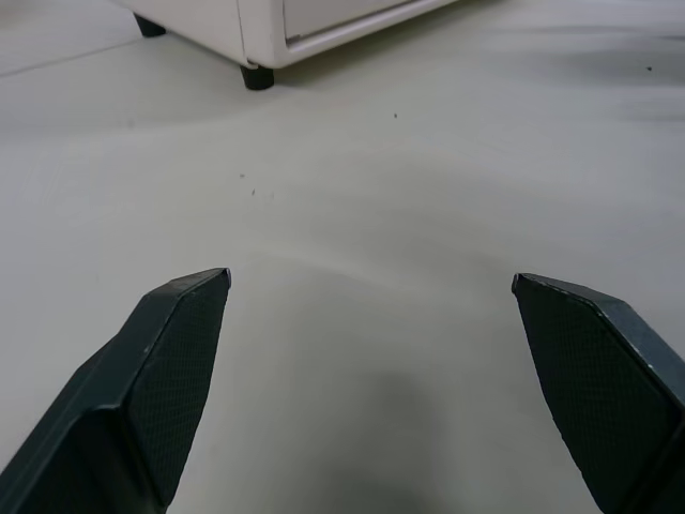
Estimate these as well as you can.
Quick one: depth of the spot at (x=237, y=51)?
239 millimetres
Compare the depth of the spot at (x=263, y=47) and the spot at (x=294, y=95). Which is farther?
the spot at (x=294, y=95)
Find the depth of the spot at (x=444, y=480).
98 millimetres
